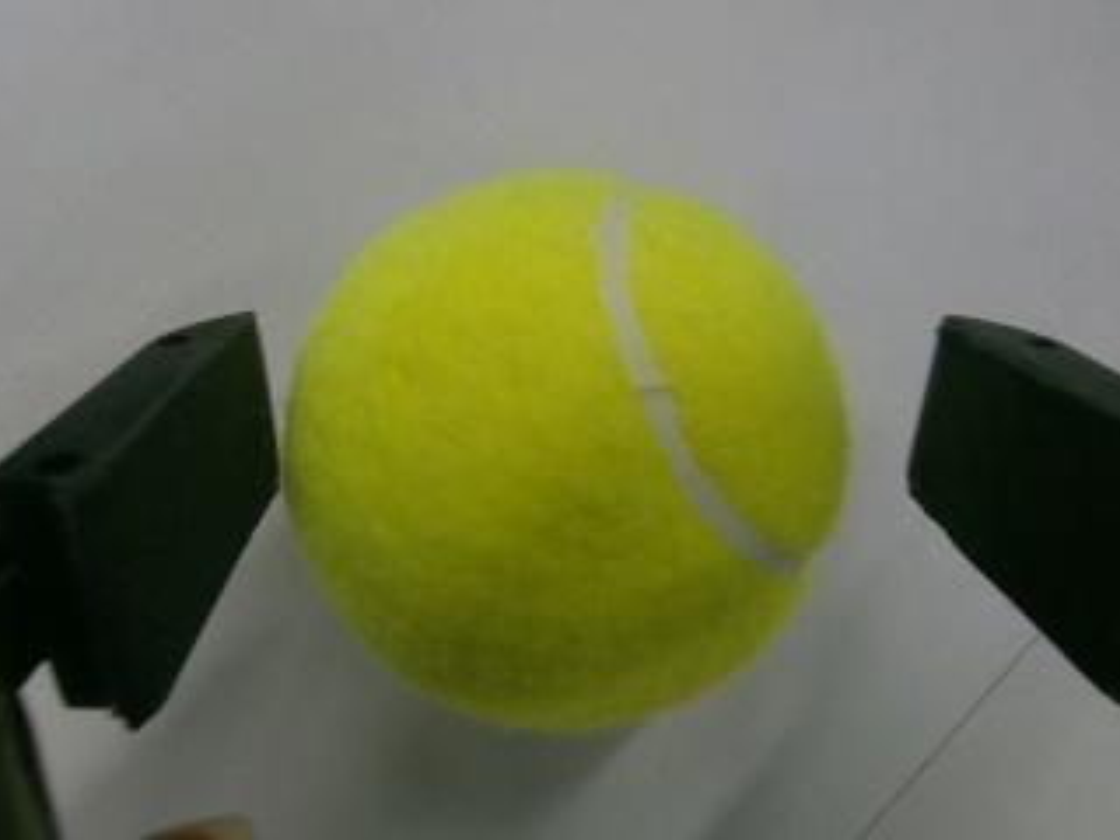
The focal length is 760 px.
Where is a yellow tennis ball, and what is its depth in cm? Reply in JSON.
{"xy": [565, 470], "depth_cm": 6.5}
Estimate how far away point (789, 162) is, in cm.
14.4
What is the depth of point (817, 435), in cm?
7.6
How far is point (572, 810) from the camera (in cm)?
11.8
